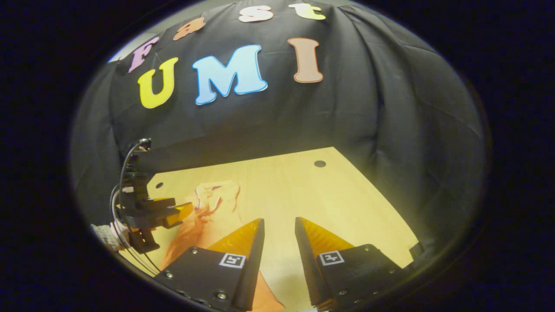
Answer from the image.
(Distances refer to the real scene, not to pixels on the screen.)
The spot at x=175, y=133 and the spot at x=197, y=176 are 31 centimetres apart.
Between the spot at x=371, y=164 and the spot at x=337, y=144, the distance is 22 centimetres.
The spot at x=371, y=164 has a depth from the camera of 60 centimetres.
The spot at x=197, y=176 appears at a camera distance of 65 centimetres.
